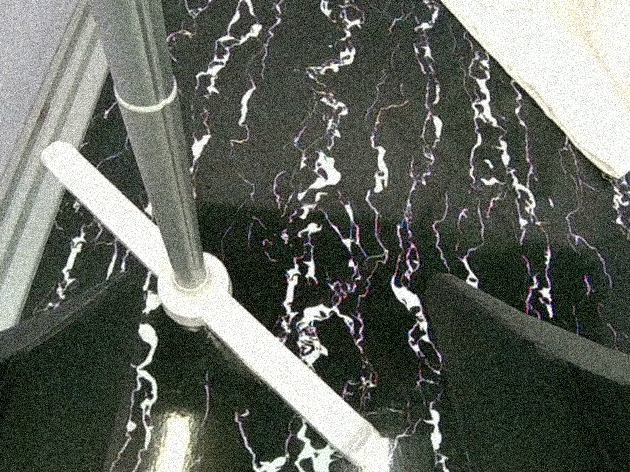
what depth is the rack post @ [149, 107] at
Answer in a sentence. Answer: It's 18.1 cm away.
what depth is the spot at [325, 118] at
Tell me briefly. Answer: 49.9 cm from the camera.
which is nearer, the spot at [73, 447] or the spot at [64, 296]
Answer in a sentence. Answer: The spot at [73, 447] is nearer.
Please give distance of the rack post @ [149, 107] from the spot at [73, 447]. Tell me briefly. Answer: About 12.4 cm, straight-line.
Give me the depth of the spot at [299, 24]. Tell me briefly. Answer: Somewhere near 54.7 cm.
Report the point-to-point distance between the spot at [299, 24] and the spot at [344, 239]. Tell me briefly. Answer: Looks like 26.5 cm.
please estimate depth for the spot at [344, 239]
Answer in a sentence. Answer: It's roughly 44.8 cm from the lens.
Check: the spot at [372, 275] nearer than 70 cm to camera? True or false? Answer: true
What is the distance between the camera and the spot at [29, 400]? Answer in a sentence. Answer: I'd say 8.3 cm.
